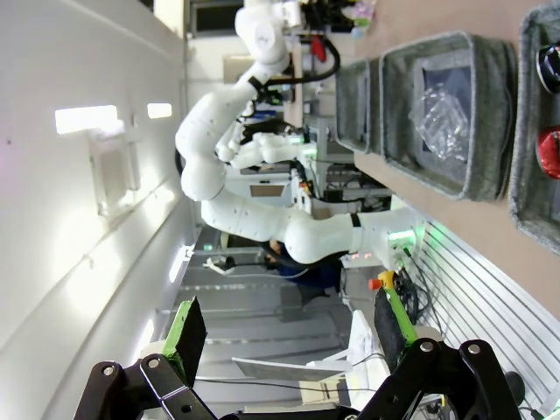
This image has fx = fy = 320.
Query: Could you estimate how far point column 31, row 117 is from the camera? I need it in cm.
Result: 152.5
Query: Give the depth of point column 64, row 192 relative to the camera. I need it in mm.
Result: 1930
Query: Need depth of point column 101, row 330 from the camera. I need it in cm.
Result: 227.2
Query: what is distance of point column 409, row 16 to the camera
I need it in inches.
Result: 21.5
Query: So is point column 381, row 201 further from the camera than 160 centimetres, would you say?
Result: Yep.
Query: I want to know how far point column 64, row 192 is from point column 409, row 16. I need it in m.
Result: 2.276
